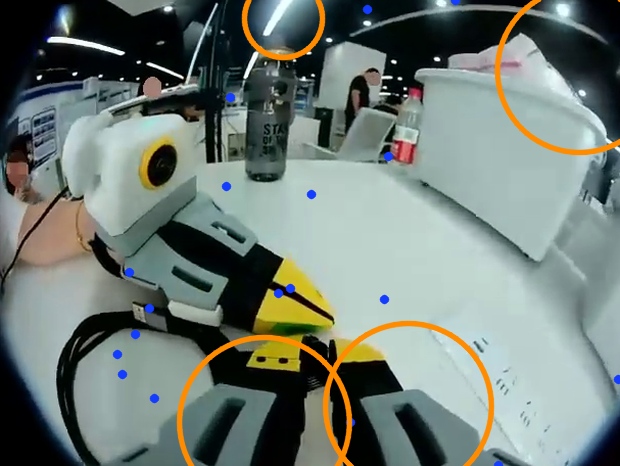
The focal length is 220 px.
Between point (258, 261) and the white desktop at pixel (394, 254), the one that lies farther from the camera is the white desktop at pixel (394, 254).
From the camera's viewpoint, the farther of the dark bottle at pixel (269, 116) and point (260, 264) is the dark bottle at pixel (269, 116).
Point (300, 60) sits 4.267 meters from the camera.
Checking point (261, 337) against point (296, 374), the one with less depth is point (296, 374).
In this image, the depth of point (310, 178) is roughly 0.385 meters.
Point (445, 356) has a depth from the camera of 0.112 meters.
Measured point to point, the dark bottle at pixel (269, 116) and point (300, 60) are 5.827 meters apart.
